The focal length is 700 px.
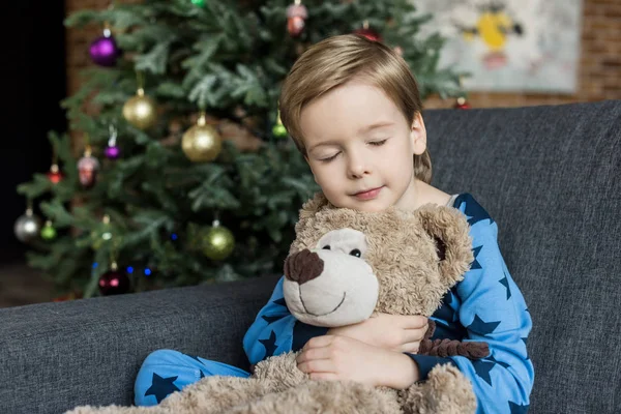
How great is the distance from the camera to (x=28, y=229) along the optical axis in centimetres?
297

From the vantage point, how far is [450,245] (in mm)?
1026

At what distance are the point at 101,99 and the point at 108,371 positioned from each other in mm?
1380

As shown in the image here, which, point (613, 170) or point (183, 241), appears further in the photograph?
point (183, 241)

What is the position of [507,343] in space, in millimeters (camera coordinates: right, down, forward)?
(296, 205, 1052)

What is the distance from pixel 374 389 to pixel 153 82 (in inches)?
68.9

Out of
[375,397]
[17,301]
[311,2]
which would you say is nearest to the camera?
[375,397]

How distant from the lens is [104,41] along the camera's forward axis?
234 cm

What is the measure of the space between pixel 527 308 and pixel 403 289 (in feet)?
1.09

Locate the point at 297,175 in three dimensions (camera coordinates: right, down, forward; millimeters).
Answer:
(-41, -101, 2238)

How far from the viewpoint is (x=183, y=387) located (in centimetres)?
107

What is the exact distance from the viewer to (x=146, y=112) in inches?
88.5

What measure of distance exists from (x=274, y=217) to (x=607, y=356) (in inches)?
49.8

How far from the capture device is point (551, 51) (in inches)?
195

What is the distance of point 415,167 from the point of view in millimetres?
1304

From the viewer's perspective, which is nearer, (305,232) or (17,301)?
(305,232)

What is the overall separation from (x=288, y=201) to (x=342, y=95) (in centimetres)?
114

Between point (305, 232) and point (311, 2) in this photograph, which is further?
point (311, 2)

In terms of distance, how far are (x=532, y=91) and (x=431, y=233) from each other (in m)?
4.22

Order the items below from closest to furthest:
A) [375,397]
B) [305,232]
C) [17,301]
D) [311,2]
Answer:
[375,397] < [305,232] < [311,2] < [17,301]

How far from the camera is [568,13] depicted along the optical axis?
16.3 ft

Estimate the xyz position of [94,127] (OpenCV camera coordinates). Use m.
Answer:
(-0.76, -0.28, 2.47)

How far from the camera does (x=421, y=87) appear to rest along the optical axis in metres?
2.38
